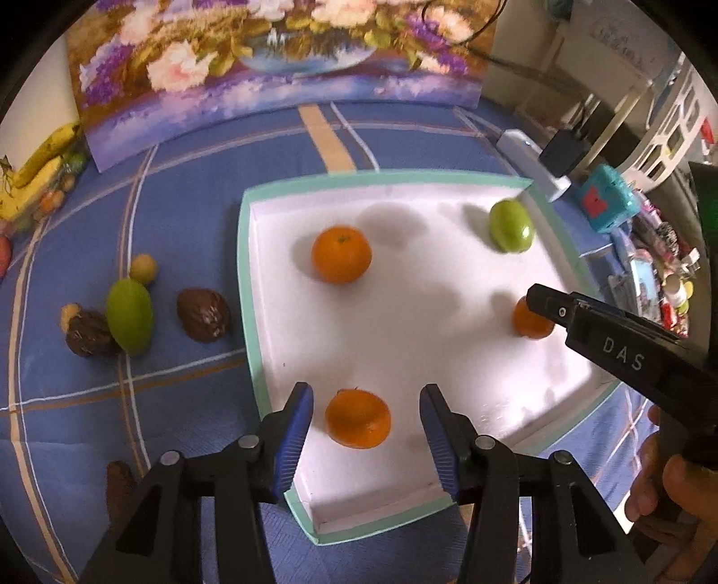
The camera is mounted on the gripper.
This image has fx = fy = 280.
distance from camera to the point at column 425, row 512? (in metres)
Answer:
0.118 m.
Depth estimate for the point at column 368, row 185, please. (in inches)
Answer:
7.9 in.
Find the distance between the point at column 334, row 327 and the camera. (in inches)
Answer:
6.9 in.
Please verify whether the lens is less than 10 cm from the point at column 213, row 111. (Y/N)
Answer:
N.
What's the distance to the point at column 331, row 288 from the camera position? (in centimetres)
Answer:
18.4 cm.
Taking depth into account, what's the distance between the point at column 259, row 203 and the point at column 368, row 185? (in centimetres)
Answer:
8.6 cm.
